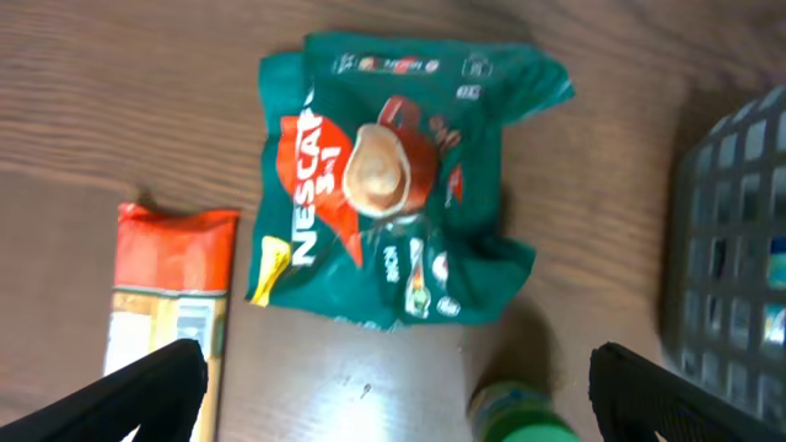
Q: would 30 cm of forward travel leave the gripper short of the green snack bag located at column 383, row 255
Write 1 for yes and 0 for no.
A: 0
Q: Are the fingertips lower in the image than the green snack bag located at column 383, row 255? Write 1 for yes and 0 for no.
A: 1
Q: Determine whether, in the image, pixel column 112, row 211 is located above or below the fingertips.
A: above
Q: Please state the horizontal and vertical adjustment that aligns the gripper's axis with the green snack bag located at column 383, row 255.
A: 0.7 cm left / 5.5 cm down
